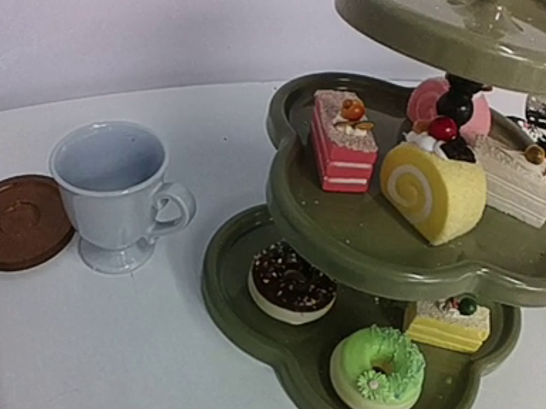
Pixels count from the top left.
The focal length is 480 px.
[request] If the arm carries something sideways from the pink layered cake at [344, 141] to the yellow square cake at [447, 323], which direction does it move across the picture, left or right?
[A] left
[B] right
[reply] [B] right
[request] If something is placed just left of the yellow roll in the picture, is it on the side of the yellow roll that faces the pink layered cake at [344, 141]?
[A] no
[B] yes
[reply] [B] yes
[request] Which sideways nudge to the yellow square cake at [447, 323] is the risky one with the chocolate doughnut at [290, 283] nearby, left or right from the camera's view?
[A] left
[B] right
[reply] [A] left
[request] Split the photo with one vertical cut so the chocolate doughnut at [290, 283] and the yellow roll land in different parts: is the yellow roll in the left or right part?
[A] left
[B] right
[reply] [B] right
